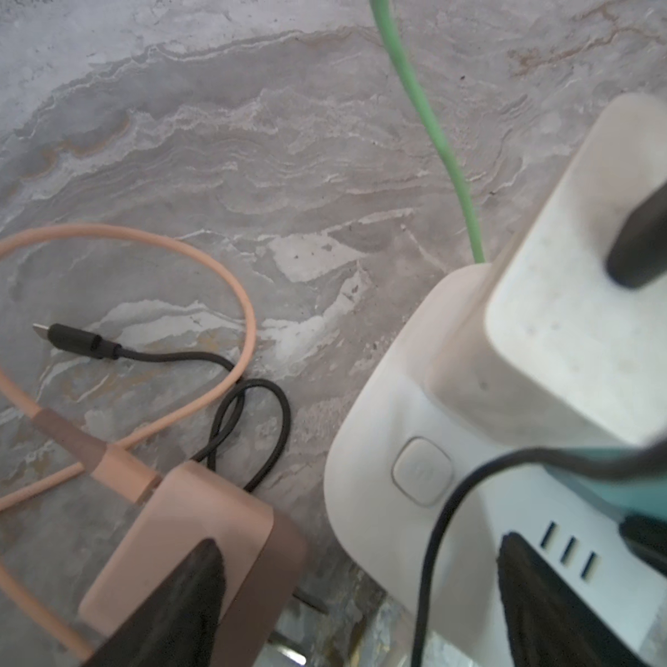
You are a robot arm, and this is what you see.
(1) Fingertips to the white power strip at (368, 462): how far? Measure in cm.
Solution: 2.2 cm
